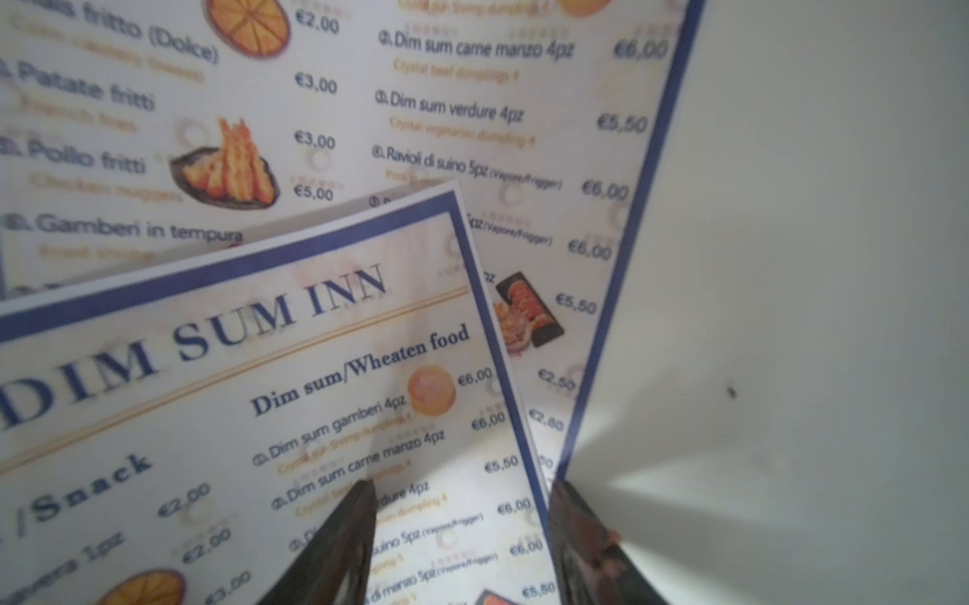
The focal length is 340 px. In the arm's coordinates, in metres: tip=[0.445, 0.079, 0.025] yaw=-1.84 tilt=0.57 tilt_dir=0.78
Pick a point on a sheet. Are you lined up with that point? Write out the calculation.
Sheet: at (217, 385)
Spot straight below the gripper: (472, 491)
Gap right in the picture ≈ -0.050 m
Gap up in the picture ≈ 0.034 m
Picture right, in the arm's axes = (cos(yaw), sin(yaw)) = (cos(-1.84), sin(-1.84)) = (-0.266, -0.964)
Picture up, in the arm's axes = (-sin(yaw), cos(yaw)) = (0.964, -0.266)
Move = gap right × picture right + gap up × picture up = -0.050 × (-0.266, -0.964) + 0.034 × (0.964, -0.266) = (0.046, 0.039) m
Target = tip + move = (0.445, 0.079) + (0.046, 0.039) = (0.491, 0.118) m
Length of the move = √(0.046² + 0.039²) = 0.060 m
Lined up (within 0.02 m)? 0.060 ≥ 0.02, so no
